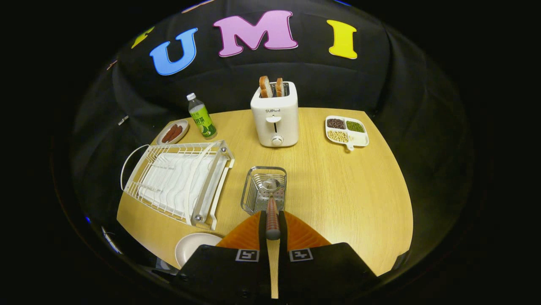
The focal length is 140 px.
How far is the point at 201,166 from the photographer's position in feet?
1.248

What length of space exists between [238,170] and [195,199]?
15.2 cm

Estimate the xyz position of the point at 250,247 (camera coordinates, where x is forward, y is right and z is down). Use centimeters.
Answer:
(7.2, -1.6, 6.8)

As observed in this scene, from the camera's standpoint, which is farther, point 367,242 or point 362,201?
point 362,201

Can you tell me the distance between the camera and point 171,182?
35.2cm

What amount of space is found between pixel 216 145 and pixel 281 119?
17.8cm

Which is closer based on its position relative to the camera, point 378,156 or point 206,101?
point 378,156

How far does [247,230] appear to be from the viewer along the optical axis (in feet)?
0.316

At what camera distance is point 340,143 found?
0.383 meters

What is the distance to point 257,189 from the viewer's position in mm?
296

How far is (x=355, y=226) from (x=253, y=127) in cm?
47.8

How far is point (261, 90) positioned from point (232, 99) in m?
0.356

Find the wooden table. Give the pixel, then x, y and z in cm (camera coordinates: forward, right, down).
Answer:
[346, 195], at (28.2, 16.9, 9.9)

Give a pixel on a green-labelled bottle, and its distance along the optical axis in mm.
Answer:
[202,116], 404 mm

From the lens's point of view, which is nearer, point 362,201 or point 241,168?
point 362,201

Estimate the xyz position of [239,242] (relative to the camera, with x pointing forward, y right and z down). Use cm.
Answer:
(7.8, -2.4, 6.8)

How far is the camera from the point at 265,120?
330 millimetres

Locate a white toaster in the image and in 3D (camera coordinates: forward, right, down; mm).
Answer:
(275, 118), at (315, 2, -105)

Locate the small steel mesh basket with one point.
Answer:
(253, 192)

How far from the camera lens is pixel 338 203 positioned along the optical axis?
0.271 meters

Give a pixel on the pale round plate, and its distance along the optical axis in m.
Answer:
[192,245], 0.213 m

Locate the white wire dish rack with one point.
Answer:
(177, 180)

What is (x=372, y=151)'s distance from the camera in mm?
359
